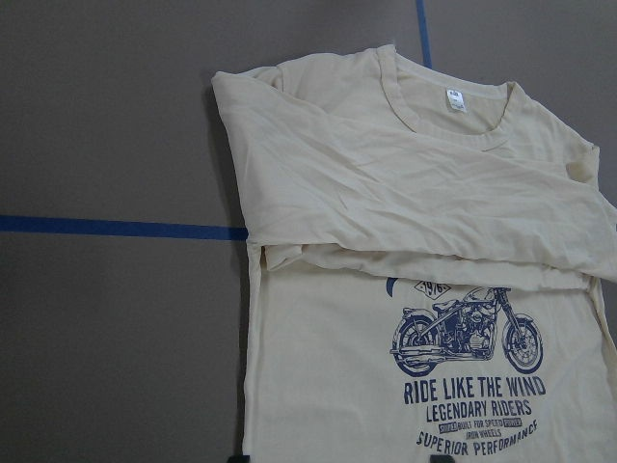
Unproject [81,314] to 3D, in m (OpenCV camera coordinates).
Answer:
(-0.142, 0.050, 0.280)

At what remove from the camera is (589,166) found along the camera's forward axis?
1.725 feet

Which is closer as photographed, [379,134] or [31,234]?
[31,234]

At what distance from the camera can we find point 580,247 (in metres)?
0.484

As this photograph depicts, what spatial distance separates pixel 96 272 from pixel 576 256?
460 millimetres

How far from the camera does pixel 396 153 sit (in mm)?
412

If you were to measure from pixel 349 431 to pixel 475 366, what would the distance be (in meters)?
0.136

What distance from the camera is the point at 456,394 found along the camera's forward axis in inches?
15.02

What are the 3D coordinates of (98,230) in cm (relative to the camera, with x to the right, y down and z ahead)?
(-13.8, -0.3, 29.5)

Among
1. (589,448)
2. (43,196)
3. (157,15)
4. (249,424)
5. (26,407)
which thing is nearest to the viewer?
(26,407)

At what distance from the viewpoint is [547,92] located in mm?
532

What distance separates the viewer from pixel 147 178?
1.034 ft

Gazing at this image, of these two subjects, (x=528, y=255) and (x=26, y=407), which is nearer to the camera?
(x=26, y=407)

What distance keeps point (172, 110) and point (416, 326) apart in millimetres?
262

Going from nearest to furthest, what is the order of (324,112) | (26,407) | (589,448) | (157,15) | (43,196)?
1. (26,407)
2. (43,196)
3. (157,15)
4. (324,112)
5. (589,448)

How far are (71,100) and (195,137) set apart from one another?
0.085 metres

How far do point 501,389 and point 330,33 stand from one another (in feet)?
1.181

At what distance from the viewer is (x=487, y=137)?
0.470 meters

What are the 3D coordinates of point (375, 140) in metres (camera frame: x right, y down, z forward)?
(0.060, -0.085, 0.405)

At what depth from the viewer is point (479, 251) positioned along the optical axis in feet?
1.382

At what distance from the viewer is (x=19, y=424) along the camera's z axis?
255 millimetres

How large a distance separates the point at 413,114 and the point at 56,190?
313mm

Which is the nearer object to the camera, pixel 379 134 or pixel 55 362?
pixel 55 362
